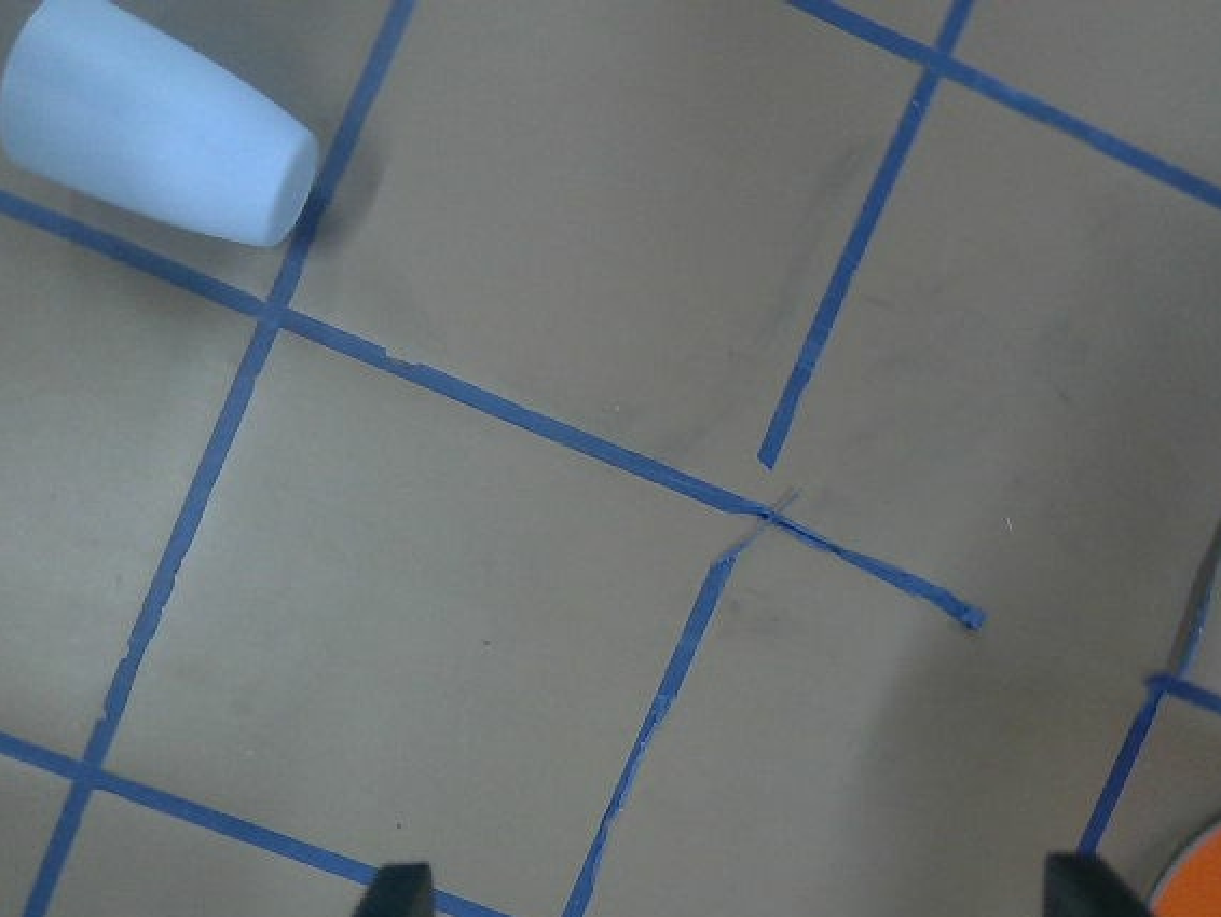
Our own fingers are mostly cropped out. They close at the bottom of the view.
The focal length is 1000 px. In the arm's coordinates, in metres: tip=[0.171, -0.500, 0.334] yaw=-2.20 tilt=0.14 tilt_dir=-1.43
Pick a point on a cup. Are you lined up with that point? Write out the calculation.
Cup: at (115, 108)
Spot straight below the gripper: (622, 634)
Offset right in the image ≈ -0.200 m
Offset up in the image ≈ 0.224 m
Image right, in the arm's axes = (cos(yaw), sin(yaw)) = (cos(-2.20), sin(-2.20)) = (-0.589, -0.808)
Image up, in the arm's axes = (-sin(yaw), cos(yaw)) = (0.808, -0.589)
Move = offset right × image right + offset up × image up = -0.200 × (-0.589, -0.808) + 0.224 × (0.808, -0.589) = (0.299, 0.030) m
Target = tip + move = (0.171, -0.500) + (0.299, 0.030) = (0.470, -0.470) m
Distance to move = √(0.299² + 0.030²) = 0.301 m
Lined up (within 0.02 m)? 0.301 ≥ 0.02, so no
